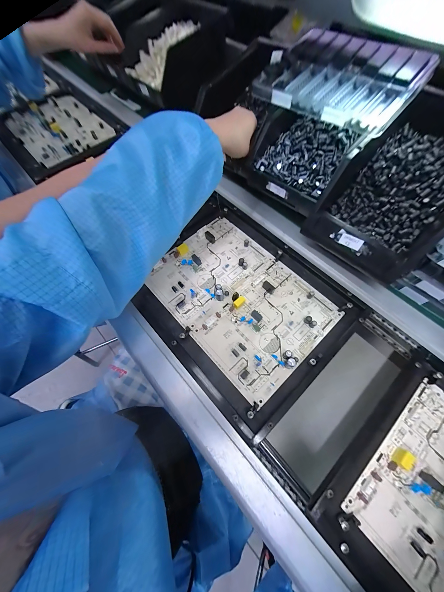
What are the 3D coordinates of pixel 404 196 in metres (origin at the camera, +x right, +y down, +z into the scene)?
(0.289, -0.157, 0.321)

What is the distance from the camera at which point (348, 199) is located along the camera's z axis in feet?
1.136

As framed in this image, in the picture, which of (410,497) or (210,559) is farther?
(210,559)

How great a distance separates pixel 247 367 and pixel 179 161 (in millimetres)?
280

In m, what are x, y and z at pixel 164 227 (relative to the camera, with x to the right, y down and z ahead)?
(-0.073, -0.087, 0.265)

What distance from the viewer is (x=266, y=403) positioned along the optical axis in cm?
26.9

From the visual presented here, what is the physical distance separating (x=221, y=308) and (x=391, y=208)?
320 millimetres

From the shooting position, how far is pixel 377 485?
225mm

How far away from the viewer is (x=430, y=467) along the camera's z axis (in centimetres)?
22.9

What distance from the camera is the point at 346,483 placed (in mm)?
228

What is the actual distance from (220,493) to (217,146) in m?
0.554

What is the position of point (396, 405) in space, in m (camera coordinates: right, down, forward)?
(0.230, 0.145, 0.259)

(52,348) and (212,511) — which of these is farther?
(212,511)

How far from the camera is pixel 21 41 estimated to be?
518 millimetres

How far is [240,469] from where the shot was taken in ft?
0.764

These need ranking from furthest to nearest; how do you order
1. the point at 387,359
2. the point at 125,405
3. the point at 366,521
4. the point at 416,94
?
the point at 125,405
the point at 387,359
the point at 416,94
the point at 366,521

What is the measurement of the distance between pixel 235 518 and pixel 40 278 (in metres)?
0.477

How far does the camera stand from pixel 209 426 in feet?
0.828

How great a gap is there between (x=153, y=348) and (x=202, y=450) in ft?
0.479

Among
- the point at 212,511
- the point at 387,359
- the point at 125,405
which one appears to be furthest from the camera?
the point at 125,405

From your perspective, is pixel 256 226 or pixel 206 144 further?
pixel 256 226

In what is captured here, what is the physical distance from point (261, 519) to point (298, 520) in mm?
40

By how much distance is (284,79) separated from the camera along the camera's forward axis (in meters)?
0.333
